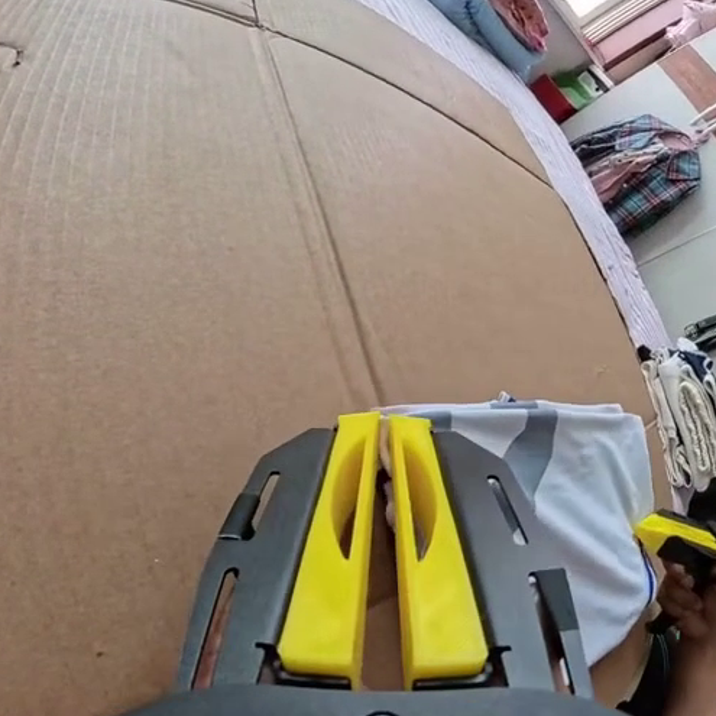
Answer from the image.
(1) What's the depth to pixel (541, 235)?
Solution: Estimated at 82.0cm.
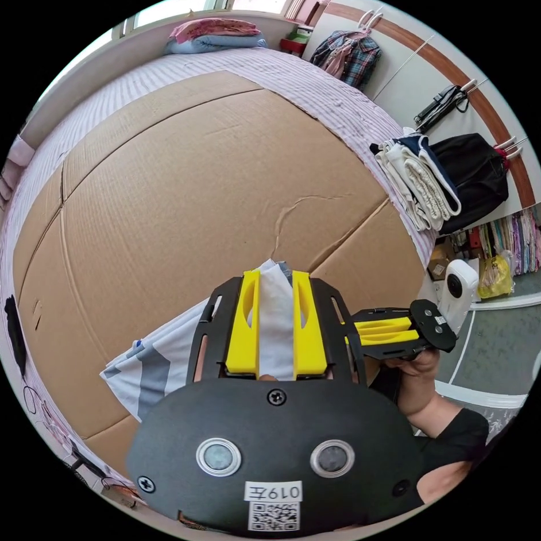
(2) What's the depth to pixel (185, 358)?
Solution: Estimated at 23.3cm.
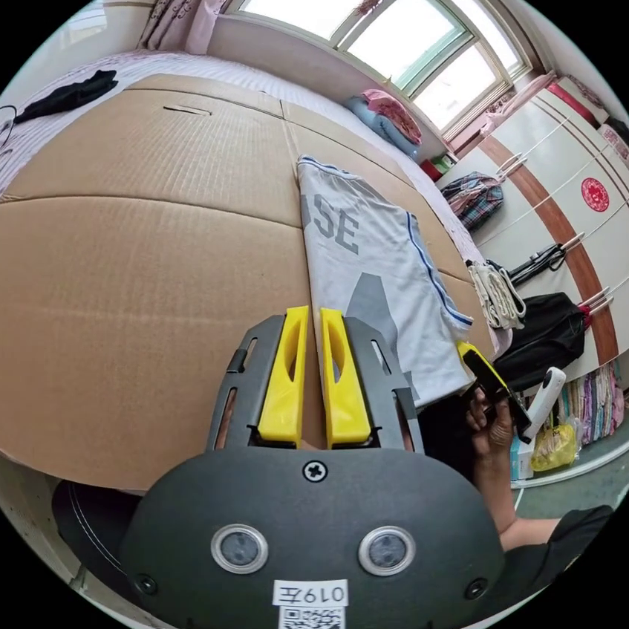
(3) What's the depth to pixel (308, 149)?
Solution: Estimated at 57.3cm.
